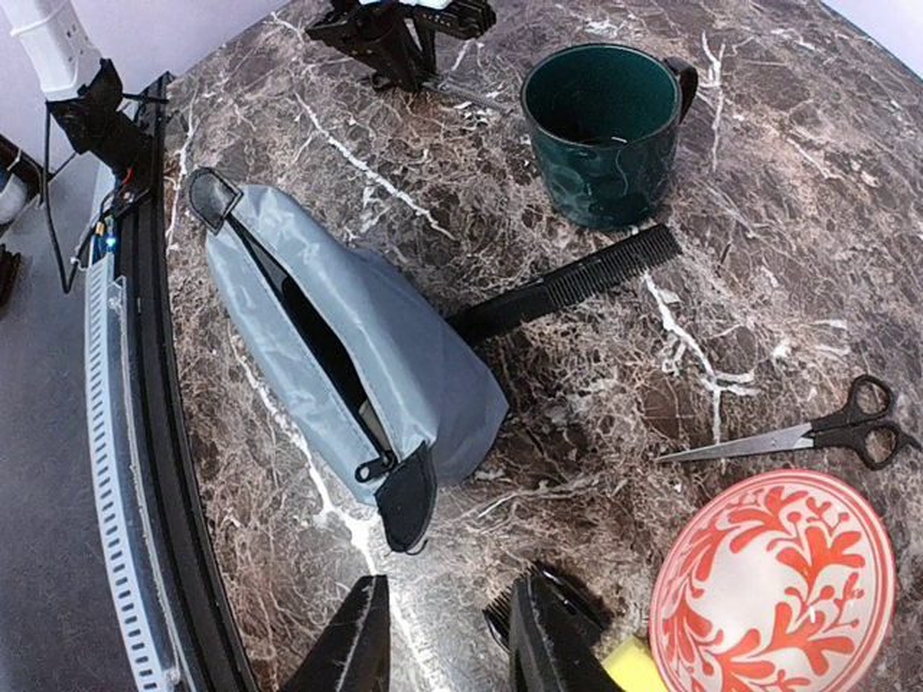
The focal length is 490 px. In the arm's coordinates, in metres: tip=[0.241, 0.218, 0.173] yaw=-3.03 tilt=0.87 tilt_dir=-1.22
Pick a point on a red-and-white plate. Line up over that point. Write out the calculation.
Red-and-white plate: at (773, 591)
Spot straight below the gripper: (533, 561)
Error right in the picture ≈ 0.124 m
Error up in the picture ≈ -0.028 m
Picture right, in the arm's axes = (cos(yaw), sin(yaw)) = (cos(-3.03), sin(-3.03)) = (-0.994, -0.111)
Picture up, in the arm's axes = (-sin(yaw), cos(yaw)) = (0.111, -0.994)
Move = error right * picture right + error up * picture up = 0.124 * (-0.994, -0.111) + (-0.028) * (0.111, -0.994) = (-0.126, 0.014) m
Target = tip + move = (0.241, 0.218) + (-0.126, 0.014) = (0.115, 0.232) m
Length of the move = sqrt((-0.126)^2 + 0.014^2) = 0.127 m
Already lined up (within 0.02 m)? 0.127 >= 0.02, so no
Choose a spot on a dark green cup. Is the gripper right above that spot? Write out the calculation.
Dark green cup: at (603, 107)
Spot straight below the gripper: (533, 561)
Error right in the picture ≈ 0.070 m
Error up in the picture ≈ 0.262 m
Picture right, in the arm's axes = (cos(yaw), sin(yaw)) = (cos(-3.03), sin(-3.03)) = (-0.994, -0.111)
Picture up, in the arm's axes = (-sin(yaw), cos(yaw)) = (0.111, -0.994)
Move = error right * picture right + error up * picture up = 0.070 * (-0.994, -0.111) + 0.262 * (0.111, -0.994) = (-0.040, -0.268) m
Target = tip + move = (0.241, 0.218) + (-0.040, -0.268) = (0.201, -0.050) m
Length of the move = sqrt((-0.040)^2 + (-0.268)^2) = 0.271 m
Lined up (within 0.02 m)? 0.271 >= 0.02, so no
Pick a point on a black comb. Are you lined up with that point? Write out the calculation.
Black comb: at (597, 273)
Spot straight below the gripper: (533, 561)
Error right in the picture ≈ 0.048 m
Error up in the picture ≈ 0.161 m
Picture right, in the arm's axes = (cos(yaw), sin(yaw)) = (cos(-3.03), sin(-3.03)) = (-0.994, -0.111)
Picture up, in the arm's axes = (-sin(yaw), cos(yaw)) = (0.111, -0.994)
Move = error right * picture right + error up * picture up = 0.048 * (-0.994, -0.111) + 0.161 * (0.111, -0.994) = (-0.030, -0.165) m
Target = tip + move = (0.241, 0.218) + (-0.030, -0.165) = (0.211, 0.053) m
Length of the move = sqrt((-0.030)^2 + (-0.165)^2) = 0.168 m
Lined up (within 0.02 m)? 0.168 >= 0.02, so no
